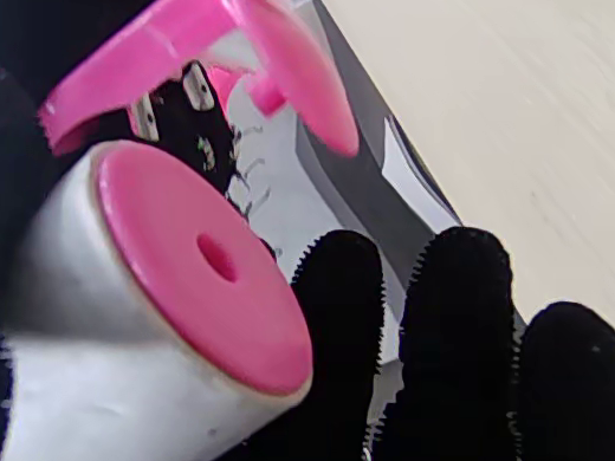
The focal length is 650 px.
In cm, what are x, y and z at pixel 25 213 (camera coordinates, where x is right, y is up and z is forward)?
(-3.5, 0.2, 7.6)

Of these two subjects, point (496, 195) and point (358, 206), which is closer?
point (496, 195)

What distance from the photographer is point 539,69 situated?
397 mm

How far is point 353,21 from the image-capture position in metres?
0.686

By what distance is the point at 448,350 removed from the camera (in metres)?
0.117

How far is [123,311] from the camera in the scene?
72 millimetres

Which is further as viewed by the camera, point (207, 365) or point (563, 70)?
point (563, 70)

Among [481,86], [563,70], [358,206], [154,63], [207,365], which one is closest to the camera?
[207,365]

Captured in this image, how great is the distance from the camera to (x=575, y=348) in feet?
0.373

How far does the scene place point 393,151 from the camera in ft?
2.477

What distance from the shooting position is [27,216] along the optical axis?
77 millimetres

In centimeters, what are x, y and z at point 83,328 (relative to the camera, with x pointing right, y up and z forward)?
(-2.7, -1.2, 7.4)

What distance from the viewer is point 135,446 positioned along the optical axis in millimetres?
78

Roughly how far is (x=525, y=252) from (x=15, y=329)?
1.482 feet

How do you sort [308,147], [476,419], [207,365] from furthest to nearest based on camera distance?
[308,147]
[476,419]
[207,365]

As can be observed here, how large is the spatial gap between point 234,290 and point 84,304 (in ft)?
0.067

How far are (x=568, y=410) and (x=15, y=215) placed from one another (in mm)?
90

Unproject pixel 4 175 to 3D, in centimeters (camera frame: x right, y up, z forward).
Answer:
(-3.7, 0.7, 7.5)

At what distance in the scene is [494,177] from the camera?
493 millimetres

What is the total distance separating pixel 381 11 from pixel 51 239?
57.5 centimetres

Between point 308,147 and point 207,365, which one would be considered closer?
point 207,365

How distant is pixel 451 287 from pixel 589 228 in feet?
1.025
